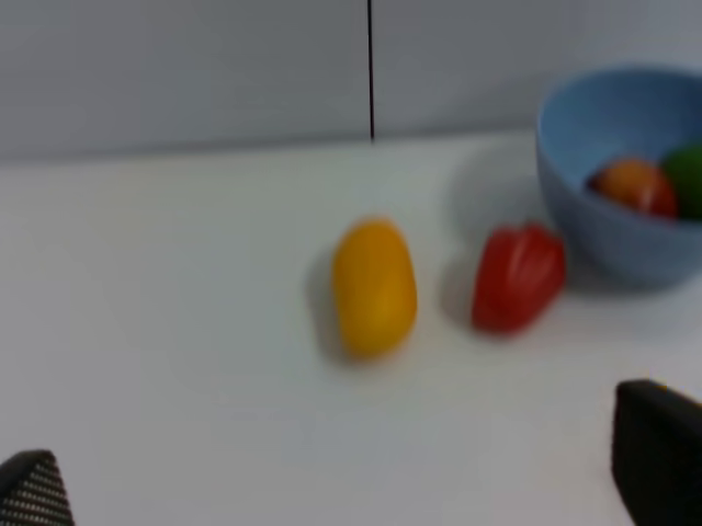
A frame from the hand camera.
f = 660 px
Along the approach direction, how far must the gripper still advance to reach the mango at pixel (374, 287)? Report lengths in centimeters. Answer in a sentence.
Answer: In the pointing direction, the distance still to close between the jaws and the mango at pixel (374, 287) is 28.3 centimeters.
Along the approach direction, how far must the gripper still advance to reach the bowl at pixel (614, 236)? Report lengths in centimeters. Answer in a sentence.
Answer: In the pointing direction, the distance still to close between the jaws and the bowl at pixel (614, 236) is 29.1 centimeters.
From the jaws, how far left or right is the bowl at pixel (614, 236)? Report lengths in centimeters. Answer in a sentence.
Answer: Seen from the wrist camera, the bowl at pixel (614, 236) is offset from the fingertips by 16.0 centimeters to the right.
